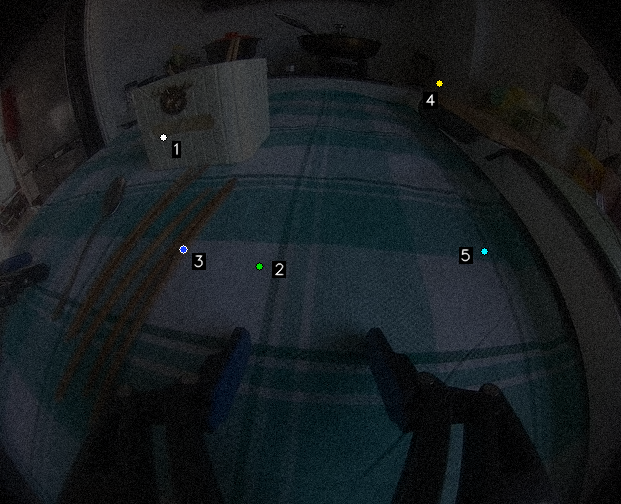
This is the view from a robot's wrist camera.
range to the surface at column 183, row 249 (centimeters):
16.3
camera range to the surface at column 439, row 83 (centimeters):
63.5
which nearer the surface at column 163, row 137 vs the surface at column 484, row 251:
surface at column 484, row 251
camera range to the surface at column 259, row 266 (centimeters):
15.6
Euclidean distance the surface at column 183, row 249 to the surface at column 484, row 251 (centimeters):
24.9
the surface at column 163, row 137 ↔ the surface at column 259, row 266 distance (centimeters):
23.0
